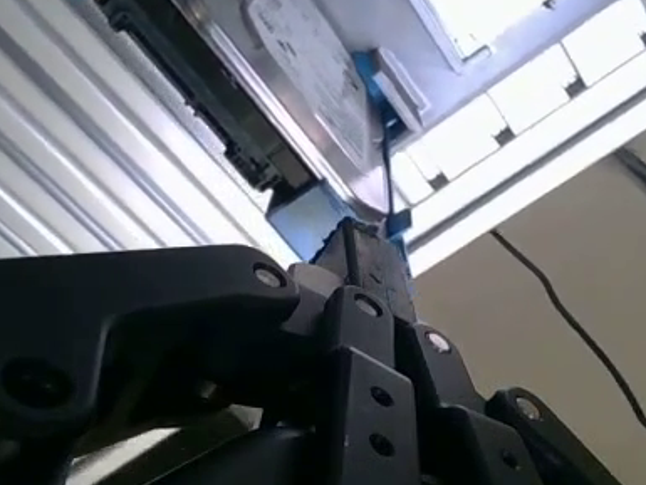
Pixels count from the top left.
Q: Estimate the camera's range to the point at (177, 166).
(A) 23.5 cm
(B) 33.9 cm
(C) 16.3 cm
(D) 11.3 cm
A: B
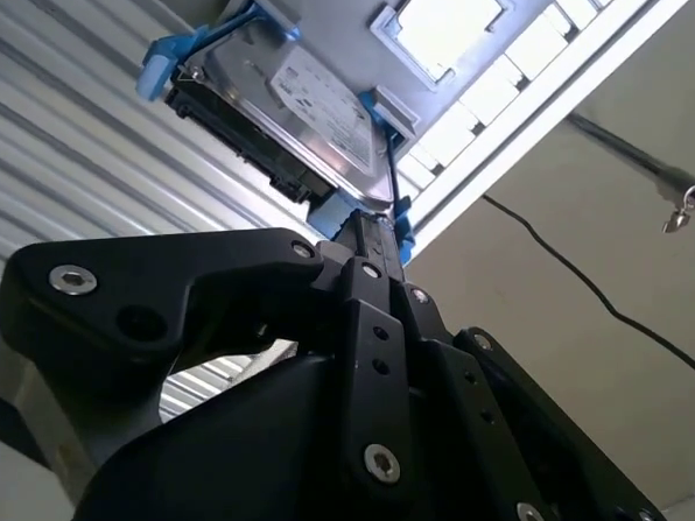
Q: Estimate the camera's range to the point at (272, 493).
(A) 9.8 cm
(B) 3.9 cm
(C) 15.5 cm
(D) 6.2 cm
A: D
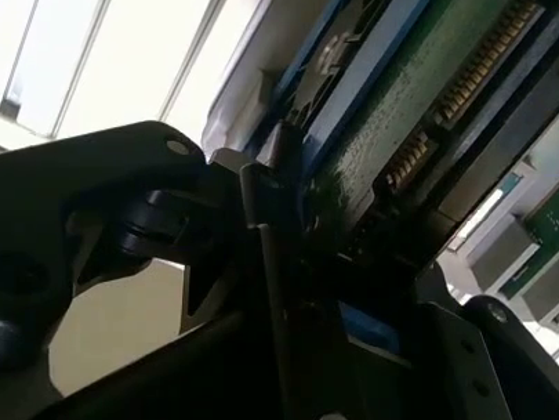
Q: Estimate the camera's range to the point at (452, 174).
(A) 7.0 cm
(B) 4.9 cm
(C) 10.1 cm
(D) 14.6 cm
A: C
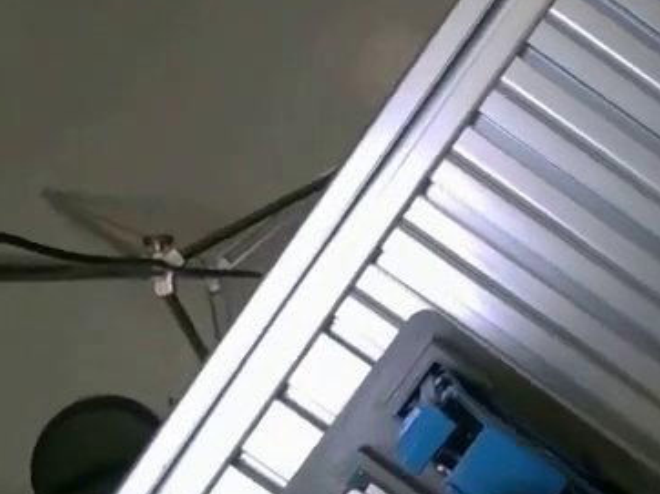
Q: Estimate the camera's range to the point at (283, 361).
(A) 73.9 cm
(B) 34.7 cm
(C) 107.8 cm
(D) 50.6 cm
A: B
